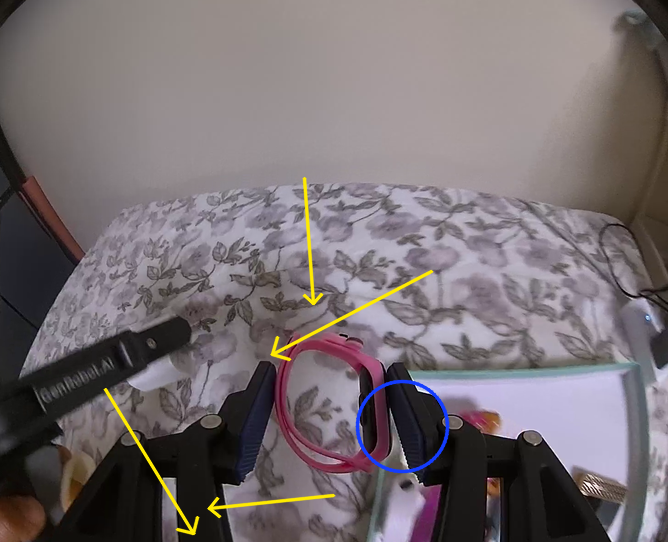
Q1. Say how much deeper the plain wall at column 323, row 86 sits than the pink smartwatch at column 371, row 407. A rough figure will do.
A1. 27 centimeters.

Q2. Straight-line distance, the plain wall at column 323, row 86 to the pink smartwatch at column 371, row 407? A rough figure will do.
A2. 45 centimeters.

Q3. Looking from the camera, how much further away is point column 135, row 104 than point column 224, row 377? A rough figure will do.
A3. 17 centimeters.

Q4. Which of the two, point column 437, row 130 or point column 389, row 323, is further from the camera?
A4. Point column 437, row 130.

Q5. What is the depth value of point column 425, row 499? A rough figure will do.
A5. 15 centimeters.

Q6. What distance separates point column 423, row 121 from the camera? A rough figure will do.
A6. 38 centimeters.

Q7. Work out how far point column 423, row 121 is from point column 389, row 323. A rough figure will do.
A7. 31 centimeters.

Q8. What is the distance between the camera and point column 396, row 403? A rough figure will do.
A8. 10 centimeters.

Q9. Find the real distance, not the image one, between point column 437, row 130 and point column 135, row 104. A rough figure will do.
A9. 64 centimeters.

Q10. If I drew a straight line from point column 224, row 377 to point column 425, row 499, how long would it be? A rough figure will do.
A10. 23 centimeters.

